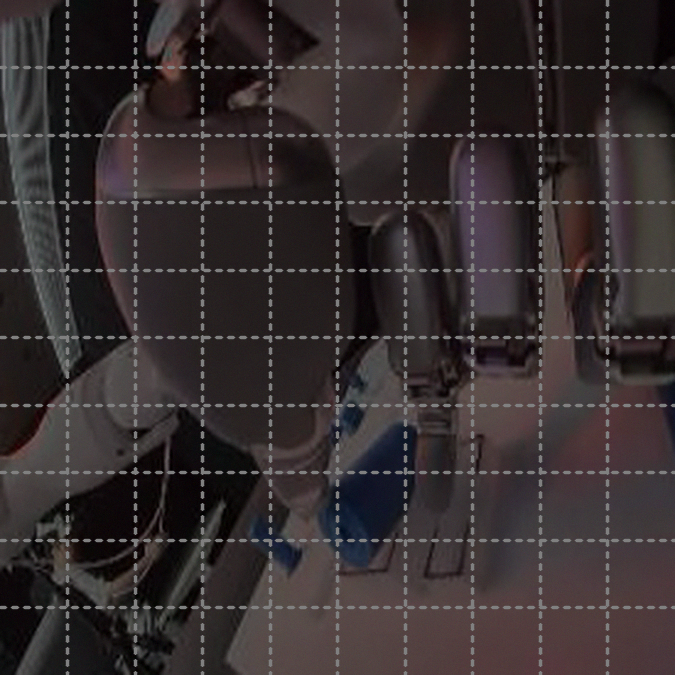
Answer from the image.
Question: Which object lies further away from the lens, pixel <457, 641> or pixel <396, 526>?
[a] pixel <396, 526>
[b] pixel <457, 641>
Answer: a

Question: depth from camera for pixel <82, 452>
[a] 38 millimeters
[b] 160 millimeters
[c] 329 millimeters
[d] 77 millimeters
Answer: c

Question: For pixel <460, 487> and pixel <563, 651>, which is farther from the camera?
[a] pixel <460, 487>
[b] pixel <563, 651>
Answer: a

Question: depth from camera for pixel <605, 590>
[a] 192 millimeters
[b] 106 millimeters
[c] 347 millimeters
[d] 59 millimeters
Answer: d

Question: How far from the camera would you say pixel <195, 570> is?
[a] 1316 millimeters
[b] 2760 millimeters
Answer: a

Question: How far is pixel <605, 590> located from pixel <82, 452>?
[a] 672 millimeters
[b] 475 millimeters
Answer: b

